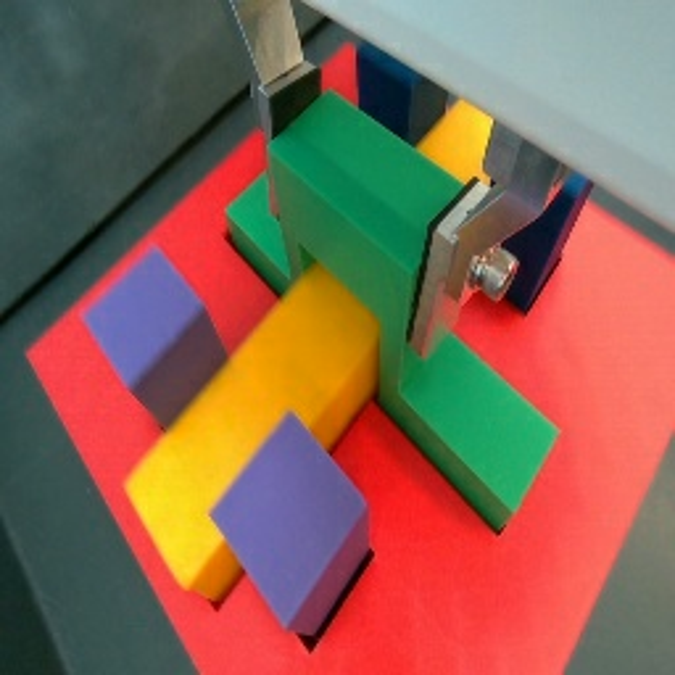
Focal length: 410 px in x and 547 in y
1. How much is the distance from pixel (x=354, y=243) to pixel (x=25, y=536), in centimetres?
The distance is about 21.7 centimetres.
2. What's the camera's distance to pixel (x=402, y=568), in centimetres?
14.8 centimetres.
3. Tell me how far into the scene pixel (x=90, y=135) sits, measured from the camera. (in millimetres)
284 millimetres.
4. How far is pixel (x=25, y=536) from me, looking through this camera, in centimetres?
Looks like 21.9 centimetres.
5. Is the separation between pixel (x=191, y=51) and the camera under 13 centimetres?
No
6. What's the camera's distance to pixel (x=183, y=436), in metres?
I'd say 0.142 metres.
